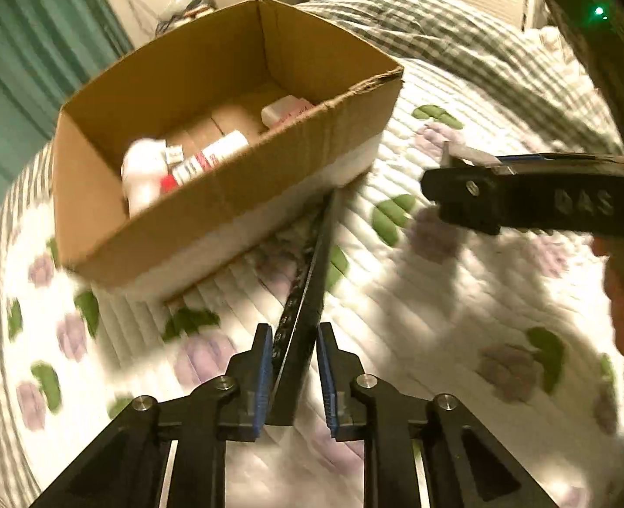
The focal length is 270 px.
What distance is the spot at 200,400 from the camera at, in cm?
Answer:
roughly 6.3 centimetres
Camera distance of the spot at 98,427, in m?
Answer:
roughly 0.120 metres
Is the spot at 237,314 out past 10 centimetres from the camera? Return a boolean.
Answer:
true
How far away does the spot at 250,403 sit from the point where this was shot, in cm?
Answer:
roughly 6.8 centimetres
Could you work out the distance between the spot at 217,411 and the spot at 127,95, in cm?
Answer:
roughly 23.8 centimetres
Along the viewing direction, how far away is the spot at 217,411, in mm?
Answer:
roughly 61 millimetres
